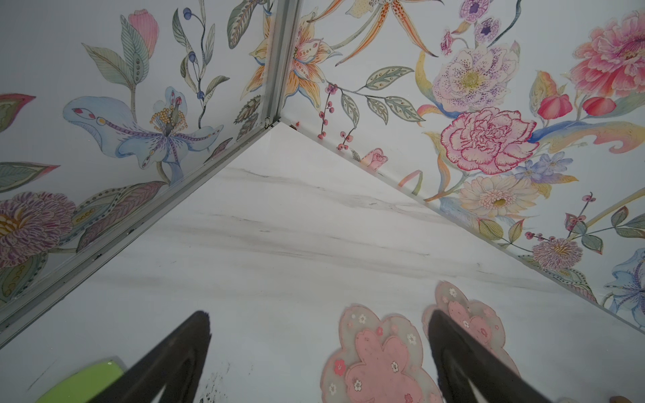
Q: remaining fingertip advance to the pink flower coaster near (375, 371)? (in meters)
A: 0.094 meters
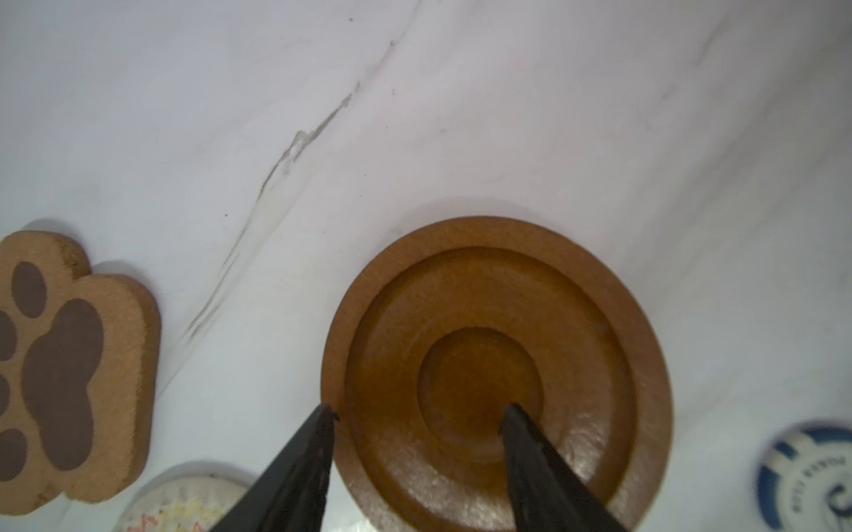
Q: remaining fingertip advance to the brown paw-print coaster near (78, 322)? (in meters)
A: 0.042 meters
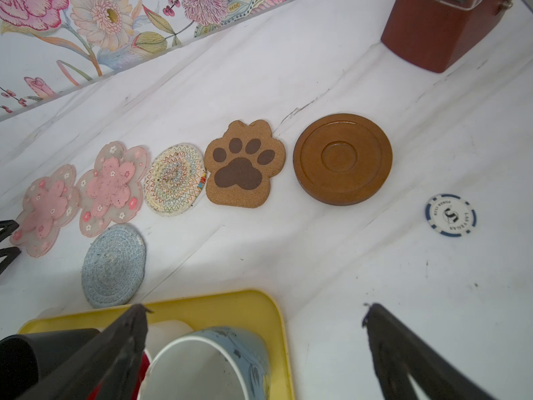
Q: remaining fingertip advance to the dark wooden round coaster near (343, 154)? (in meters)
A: 0.192 meters
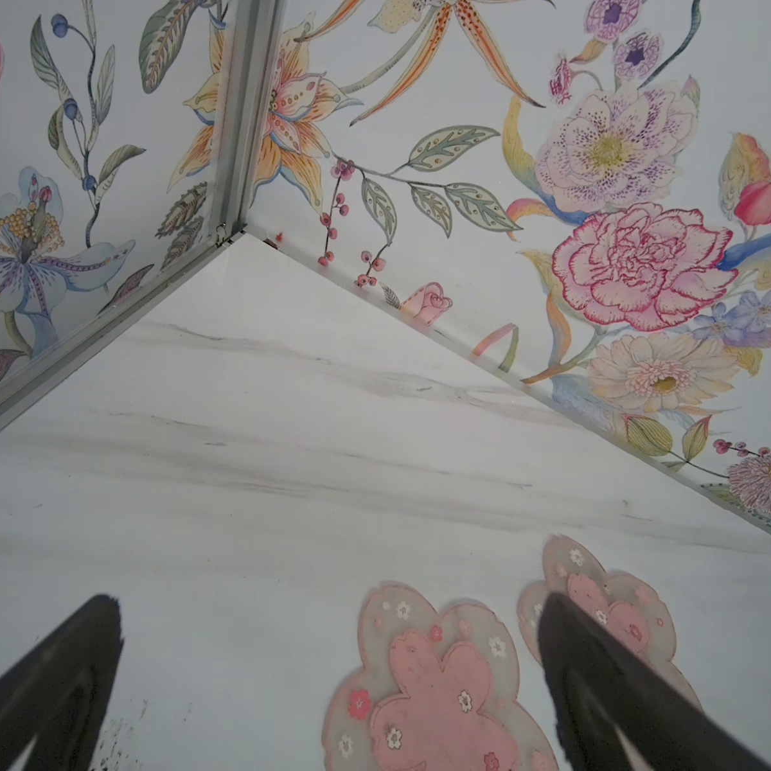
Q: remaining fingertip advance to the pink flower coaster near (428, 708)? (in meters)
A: 0.095 meters
